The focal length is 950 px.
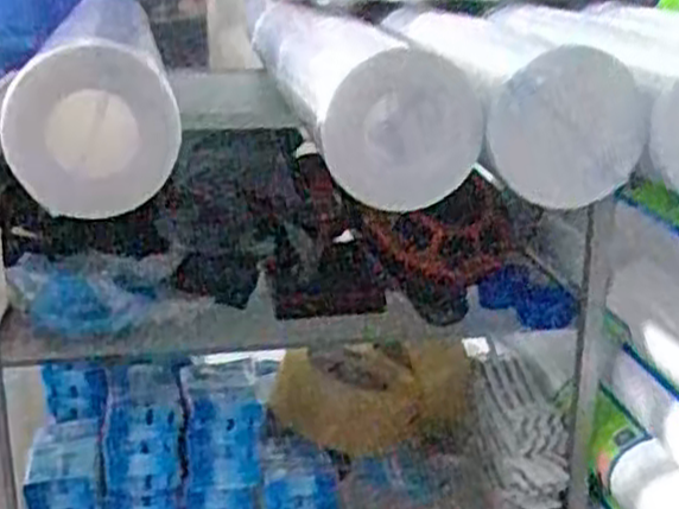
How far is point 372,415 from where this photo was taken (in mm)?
752

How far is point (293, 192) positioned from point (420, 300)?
164mm

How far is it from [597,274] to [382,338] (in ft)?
0.524

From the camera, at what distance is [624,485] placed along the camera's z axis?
24.63 inches

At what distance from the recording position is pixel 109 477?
25.08 inches

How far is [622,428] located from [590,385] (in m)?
0.036

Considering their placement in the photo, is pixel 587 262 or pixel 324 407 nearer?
pixel 587 262

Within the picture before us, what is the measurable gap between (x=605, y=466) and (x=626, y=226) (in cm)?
17.3

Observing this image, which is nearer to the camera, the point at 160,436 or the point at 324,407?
the point at 160,436

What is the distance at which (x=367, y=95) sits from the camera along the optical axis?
1.120ft

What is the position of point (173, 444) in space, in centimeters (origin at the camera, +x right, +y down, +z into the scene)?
(-10.9, 12.6, 63.2)

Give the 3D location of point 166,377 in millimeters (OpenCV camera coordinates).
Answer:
(-124, 89, 688)

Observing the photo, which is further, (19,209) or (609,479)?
(609,479)

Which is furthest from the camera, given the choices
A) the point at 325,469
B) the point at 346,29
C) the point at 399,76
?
the point at 325,469

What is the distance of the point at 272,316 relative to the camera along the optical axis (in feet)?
2.200

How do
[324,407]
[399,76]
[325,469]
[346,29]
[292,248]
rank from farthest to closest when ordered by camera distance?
[324,407], [325,469], [292,248], [346,29], [399,76]

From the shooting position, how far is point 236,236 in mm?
618

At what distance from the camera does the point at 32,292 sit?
623mm

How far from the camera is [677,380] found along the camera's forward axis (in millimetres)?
584

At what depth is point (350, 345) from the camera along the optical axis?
2.279 feet

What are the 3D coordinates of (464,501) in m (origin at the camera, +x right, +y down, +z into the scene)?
(0.090, 0.177, 0.682)

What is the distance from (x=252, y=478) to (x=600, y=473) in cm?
24.2

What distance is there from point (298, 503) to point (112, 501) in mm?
125
